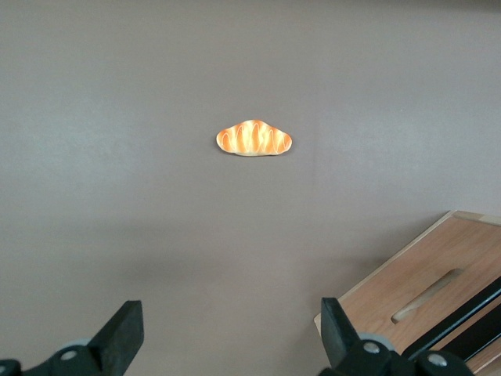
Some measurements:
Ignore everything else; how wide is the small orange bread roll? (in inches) 2.5in
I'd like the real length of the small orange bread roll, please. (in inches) 5.2in
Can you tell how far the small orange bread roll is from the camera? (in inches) 20.8in
